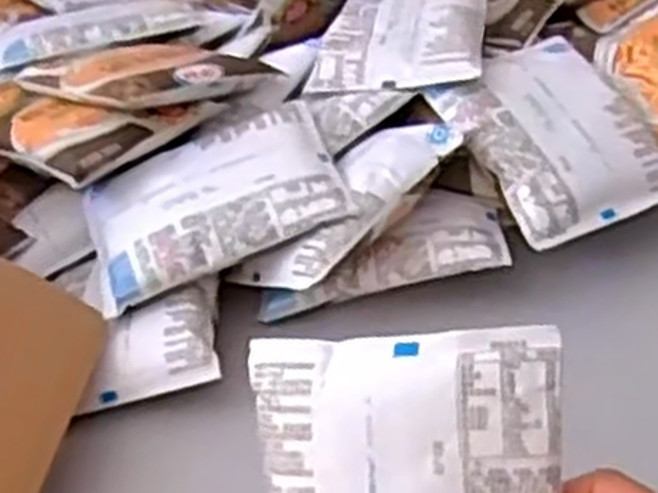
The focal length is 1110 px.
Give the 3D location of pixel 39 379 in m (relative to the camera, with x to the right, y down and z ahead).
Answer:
(-0.125, 0.058, 0.488)

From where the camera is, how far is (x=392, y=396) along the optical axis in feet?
1.106

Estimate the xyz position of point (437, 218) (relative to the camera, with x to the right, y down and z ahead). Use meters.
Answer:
(0.057, -0.014, 0.574)

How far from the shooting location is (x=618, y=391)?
1.656 ft

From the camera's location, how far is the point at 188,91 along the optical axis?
22.96 inches

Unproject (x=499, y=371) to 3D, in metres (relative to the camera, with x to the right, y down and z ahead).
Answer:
(0.051, 0.038, 0.328)

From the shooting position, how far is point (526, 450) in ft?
1.065

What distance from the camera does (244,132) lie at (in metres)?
0.585

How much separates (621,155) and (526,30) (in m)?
0.121

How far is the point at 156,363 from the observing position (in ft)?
1.691

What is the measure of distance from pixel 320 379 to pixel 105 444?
189mm

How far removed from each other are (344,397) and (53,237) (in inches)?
12.38

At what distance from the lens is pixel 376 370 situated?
0.342 meters

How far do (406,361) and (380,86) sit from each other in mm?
294

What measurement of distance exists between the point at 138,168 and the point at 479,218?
0.181 meters

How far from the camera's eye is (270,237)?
53.6 cm

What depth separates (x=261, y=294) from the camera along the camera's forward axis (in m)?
0.574
